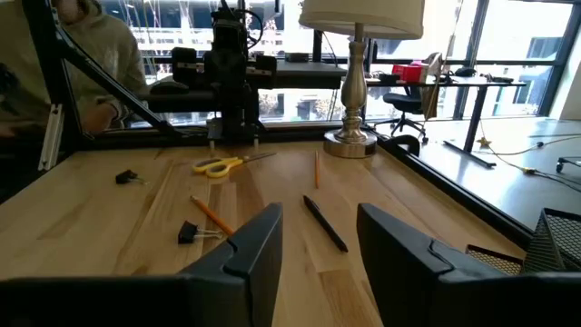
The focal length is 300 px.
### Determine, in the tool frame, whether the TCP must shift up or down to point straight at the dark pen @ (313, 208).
For pointing at the dark pen @ (313, 208), the required vertical shift in gripper coordinates is down.

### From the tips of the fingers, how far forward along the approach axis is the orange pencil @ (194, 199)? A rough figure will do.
0.32 meters along the approach axis.

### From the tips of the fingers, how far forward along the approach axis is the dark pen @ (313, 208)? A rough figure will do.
0.30 meters along the approach axis.

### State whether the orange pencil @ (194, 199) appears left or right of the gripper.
Left, as far as I can tell.

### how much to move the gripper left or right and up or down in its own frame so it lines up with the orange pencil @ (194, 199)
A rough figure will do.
The gripper should go 0.17 meters left and 0.16 meters down.

